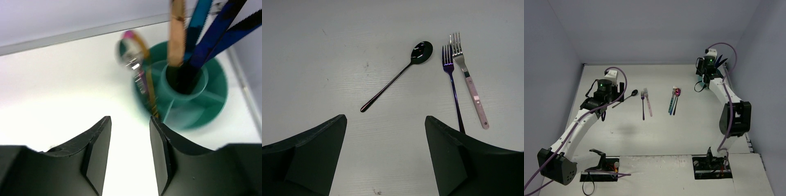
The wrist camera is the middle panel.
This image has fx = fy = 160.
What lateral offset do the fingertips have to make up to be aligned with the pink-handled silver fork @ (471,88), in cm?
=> 17.3cm right or so.
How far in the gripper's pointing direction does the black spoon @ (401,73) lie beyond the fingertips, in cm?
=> Still 18.7cm.
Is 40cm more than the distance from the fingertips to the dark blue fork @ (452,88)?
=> yes
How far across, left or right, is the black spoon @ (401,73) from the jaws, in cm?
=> Probably 2.6cm right.
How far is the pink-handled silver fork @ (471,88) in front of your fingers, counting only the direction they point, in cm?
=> 15.4cm along the approach axis.
